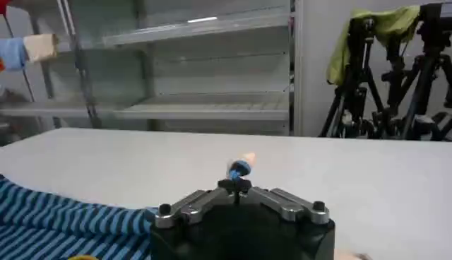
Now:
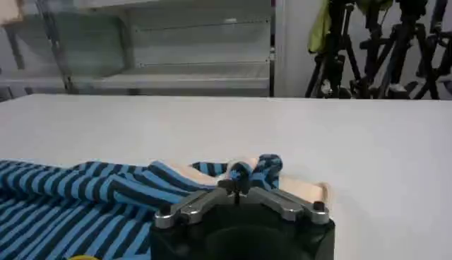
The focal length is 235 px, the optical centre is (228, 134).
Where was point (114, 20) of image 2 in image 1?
[137, 53]
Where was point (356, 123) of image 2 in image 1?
[389, 171]
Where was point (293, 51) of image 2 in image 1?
[311, 81]
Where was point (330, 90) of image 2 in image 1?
[351, 122]
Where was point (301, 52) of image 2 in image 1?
[319, 82]
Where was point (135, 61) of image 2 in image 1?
[155, 90]
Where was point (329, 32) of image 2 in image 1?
[348, 63]
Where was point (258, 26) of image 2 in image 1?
[276, 57]
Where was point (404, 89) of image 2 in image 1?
[431, 120]
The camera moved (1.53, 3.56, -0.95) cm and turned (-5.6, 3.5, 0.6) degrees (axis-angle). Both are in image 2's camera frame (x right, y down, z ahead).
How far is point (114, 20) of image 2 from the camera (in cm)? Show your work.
Match in image 1: (137, 53)
Lens distortion: small
Corrected for the turn = (137, 53) rotated by (5.6, -3.5, -0.6) degrees = (115, 25)
Disparity in y = 25 - 20 = 5 px, too small to triangulate
Depth by eye: about 133.2 cm
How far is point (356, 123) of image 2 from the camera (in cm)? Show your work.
Match in image 1: (389, 171)
Lens distortion: small
Corrected for the turn = (389, 171) rotated by (5.6, -3.5, -0.6) degrees = (368, 145)
Disparity in y = 145 - 123 = 22 px
Pixels from centre = 145 - 134 = 11 px
Depth = (focal length * move down - pixels from centre * move ahead) / disparity = (235 * 3.56 - 11 * (-0.95)) / 22 = (836.6 - (-10.45)) / 22 = 847.05 / 22 = 38.5 cm
